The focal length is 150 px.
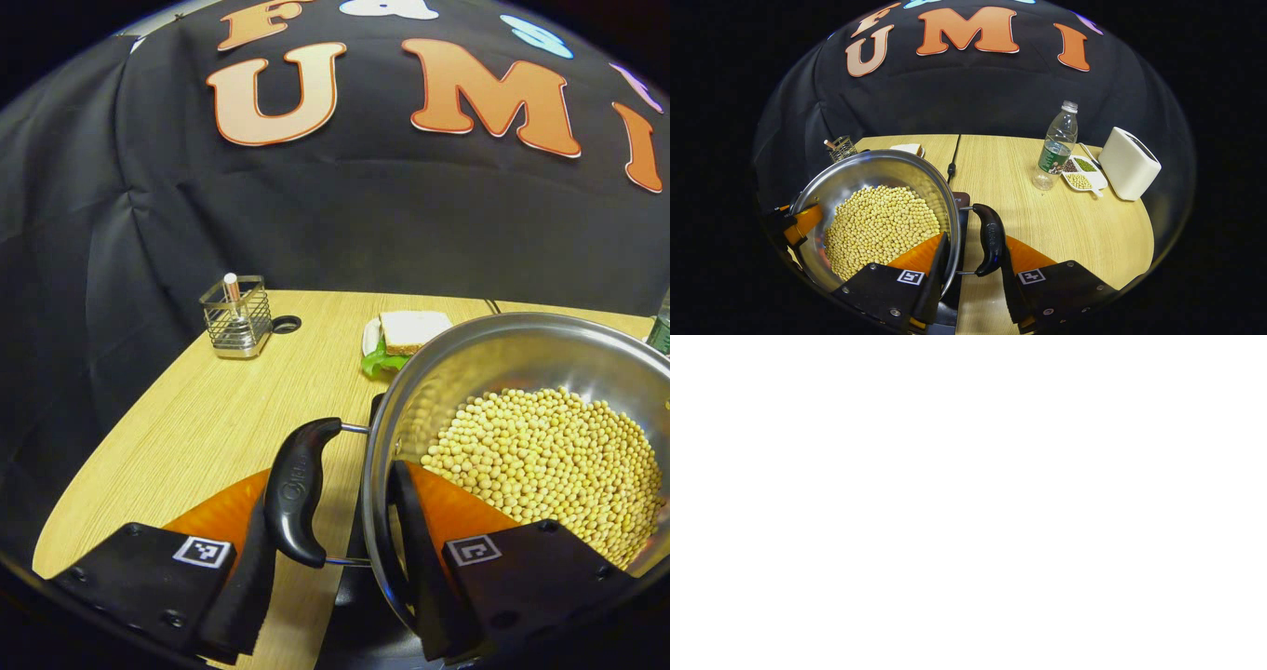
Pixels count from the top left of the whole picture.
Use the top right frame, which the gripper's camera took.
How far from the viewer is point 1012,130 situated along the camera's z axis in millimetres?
609

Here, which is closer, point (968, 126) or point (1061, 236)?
point (1061, 236)

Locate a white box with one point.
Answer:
[1129,163]

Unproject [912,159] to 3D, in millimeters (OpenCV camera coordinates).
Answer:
(-74, -18, 183)

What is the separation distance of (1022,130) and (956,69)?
1.317ft

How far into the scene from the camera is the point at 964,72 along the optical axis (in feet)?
1.440

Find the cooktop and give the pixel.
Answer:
(961,201)

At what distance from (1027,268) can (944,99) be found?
0.611 m

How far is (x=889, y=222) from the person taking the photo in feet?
0.596

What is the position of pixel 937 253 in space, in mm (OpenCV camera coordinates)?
(-23, 70, 93)

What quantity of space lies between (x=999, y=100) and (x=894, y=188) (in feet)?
1.681

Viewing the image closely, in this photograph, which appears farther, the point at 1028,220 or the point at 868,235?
the point at 1028,220

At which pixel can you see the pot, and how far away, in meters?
(875, 170), 0.209 meters

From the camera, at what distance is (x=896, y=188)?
0.224 m

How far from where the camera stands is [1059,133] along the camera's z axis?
0.223 m

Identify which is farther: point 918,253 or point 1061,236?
point 1061,236

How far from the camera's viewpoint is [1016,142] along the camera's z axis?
0.501 meters

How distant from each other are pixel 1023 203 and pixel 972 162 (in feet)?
0.624

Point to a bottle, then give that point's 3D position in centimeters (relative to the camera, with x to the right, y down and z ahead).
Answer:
[1058,147], at (16.3, -5.0, 23.9)

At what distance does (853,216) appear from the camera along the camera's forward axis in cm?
17.8

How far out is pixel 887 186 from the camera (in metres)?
0.227
